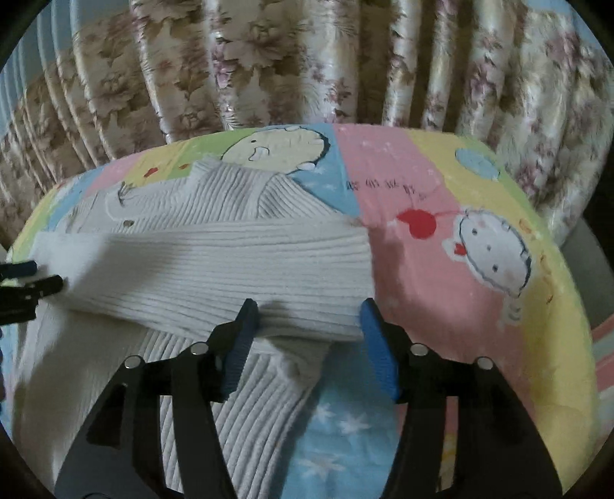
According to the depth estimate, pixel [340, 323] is 5 in from the camera.
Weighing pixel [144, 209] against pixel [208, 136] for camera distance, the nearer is pixel [144, 209].
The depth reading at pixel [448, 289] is 6 in.
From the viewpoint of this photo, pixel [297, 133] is 12 in away.
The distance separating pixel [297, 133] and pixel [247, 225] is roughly 8 in.
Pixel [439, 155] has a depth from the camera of 11 in.
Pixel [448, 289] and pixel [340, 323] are 4 in apart.
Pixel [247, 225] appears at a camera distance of 7 in.
